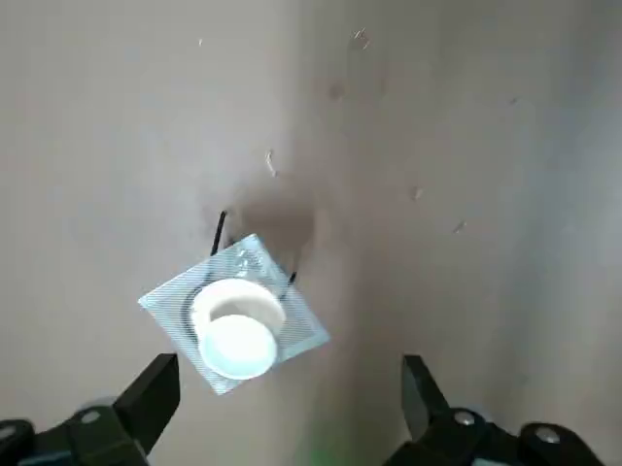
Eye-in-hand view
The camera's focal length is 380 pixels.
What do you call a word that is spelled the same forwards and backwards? It is called a palindrome.
how far forward along the tool axis is the crucible seen at (x=234, y=330) relative to the finger tips
Give it in cm. Around 16.6 centimetres.
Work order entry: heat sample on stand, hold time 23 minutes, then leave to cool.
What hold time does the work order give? The work order gives a hold time of 23 minutes.
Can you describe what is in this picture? A round white container rests on a square of mesh with thin dark rods sticking out beneath it, above a shiny grey surface, with gripper fingers at the bottom corners.
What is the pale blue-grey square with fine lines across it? A sheet of mesh
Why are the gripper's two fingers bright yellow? They aren't yellow; they're black.
